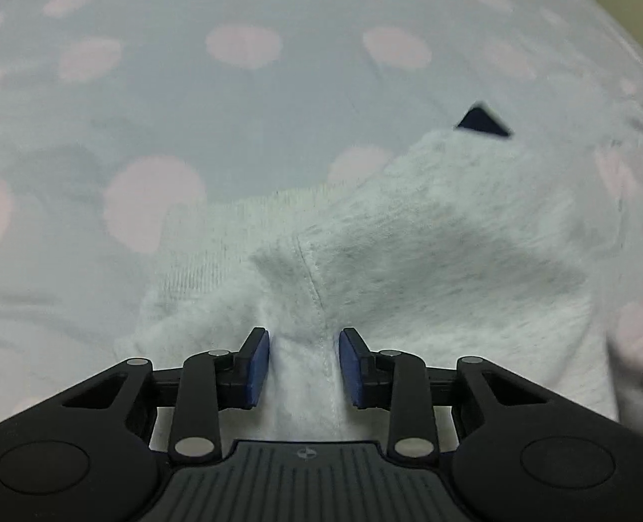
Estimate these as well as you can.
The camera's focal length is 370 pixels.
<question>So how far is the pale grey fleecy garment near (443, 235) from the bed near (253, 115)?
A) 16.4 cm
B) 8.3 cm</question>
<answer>A</answer>
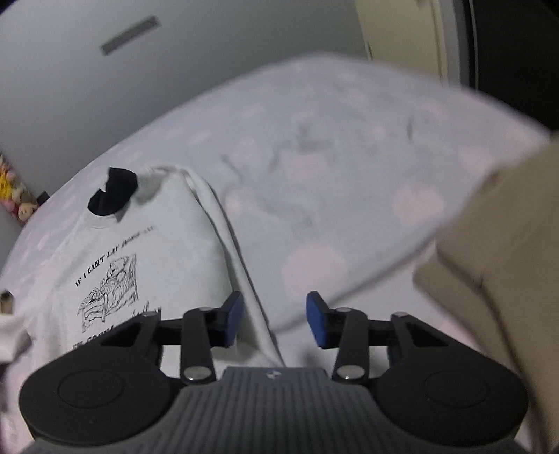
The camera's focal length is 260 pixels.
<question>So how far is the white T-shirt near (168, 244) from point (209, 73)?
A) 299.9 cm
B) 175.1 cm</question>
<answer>B</answer>
